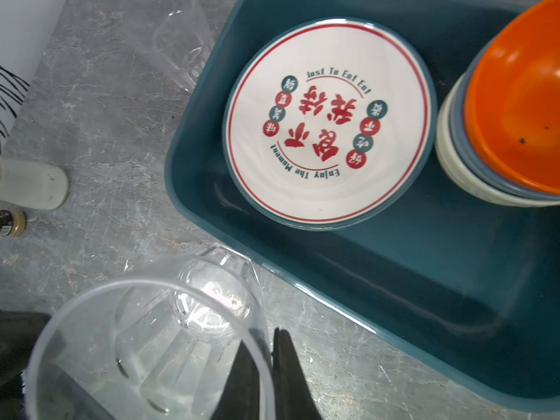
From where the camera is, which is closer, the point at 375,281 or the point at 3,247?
the point at 375,281

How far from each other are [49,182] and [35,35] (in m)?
0.311

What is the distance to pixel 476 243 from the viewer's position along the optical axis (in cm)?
23.4

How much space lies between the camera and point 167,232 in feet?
0.982

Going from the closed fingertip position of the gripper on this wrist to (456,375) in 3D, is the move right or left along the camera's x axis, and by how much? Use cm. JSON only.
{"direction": "right", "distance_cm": 12.6}

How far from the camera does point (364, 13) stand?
0.757ft

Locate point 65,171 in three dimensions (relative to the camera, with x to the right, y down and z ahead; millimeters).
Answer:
(-335, -57, 343)

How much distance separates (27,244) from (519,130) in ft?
1.983

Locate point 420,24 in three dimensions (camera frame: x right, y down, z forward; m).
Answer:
(0.124, -0.155, 0.218)

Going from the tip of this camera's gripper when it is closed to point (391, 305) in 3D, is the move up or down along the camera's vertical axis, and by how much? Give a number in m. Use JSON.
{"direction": "down", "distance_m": 0.037}

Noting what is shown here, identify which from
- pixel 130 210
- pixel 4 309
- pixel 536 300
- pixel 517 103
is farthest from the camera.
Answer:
pixel 4 309

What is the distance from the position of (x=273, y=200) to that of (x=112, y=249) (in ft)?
0.812

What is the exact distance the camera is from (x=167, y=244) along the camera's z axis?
29.8 centimetres

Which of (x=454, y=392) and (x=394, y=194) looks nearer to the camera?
(x=394, y=194)

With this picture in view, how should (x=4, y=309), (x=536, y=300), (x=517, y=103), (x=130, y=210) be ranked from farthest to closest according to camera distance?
(x=4, y=309)
(x=130, y=210)
(x=536, y=300)
(x=517, y=103)

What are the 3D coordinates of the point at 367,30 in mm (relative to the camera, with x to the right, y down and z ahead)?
(83, -161, 231)

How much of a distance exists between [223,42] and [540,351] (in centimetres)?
35.6

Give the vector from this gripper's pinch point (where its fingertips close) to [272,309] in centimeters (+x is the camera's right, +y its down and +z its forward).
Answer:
(-0.2, 5.5, 17.1)

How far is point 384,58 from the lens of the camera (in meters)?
0.230

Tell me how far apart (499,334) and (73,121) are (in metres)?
0.581

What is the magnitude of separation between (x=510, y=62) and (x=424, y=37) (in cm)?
9.0

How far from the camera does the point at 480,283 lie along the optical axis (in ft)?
0.753

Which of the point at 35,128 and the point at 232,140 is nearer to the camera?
the point at 232,140

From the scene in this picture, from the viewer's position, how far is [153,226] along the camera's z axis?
0.999ft

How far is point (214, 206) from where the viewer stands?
267mm

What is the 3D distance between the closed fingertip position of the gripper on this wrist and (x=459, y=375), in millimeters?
157

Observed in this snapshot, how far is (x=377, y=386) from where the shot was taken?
240 mm
